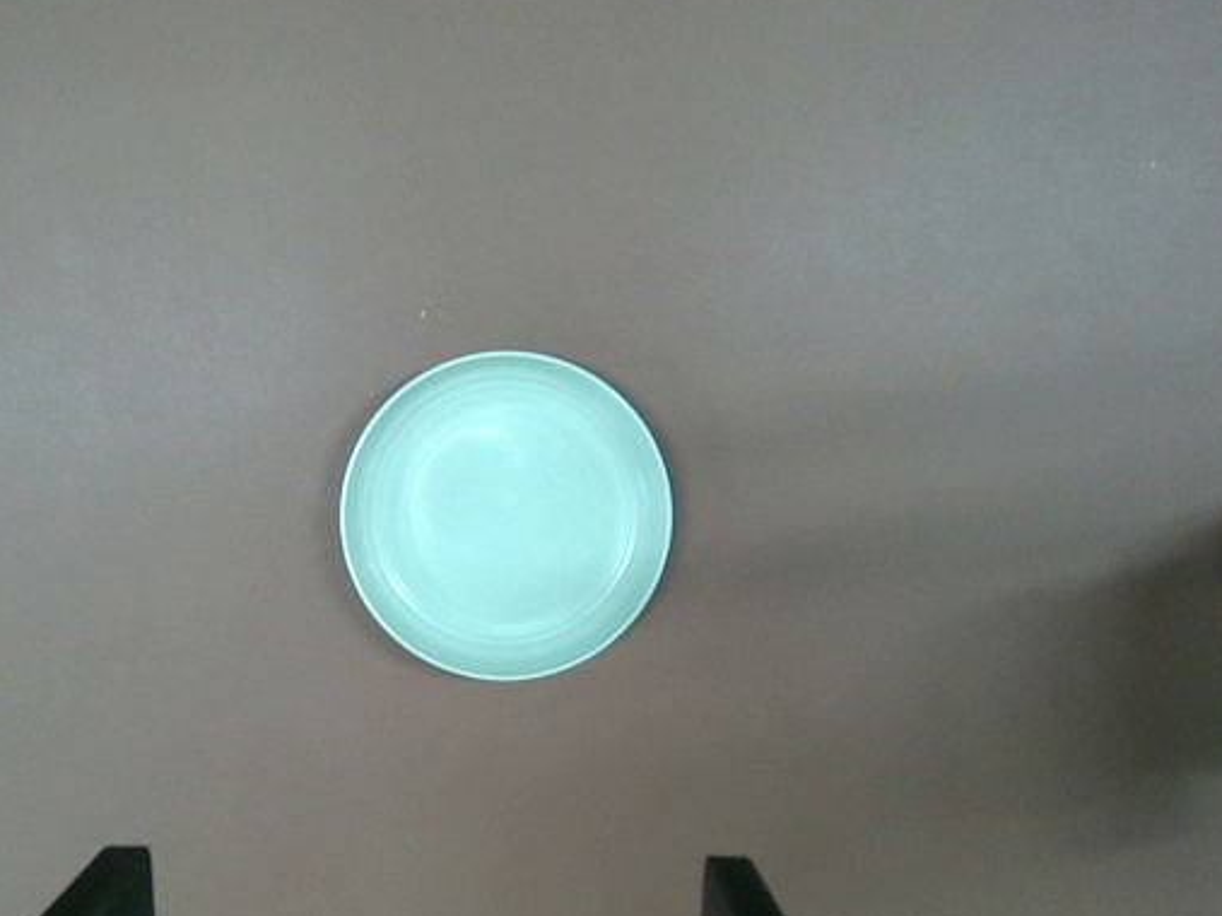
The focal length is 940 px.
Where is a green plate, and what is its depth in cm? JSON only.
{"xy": [509, 495], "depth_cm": 53.9}
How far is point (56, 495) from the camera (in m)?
0.54
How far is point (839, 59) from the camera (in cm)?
49.5
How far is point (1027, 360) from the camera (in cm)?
51.7
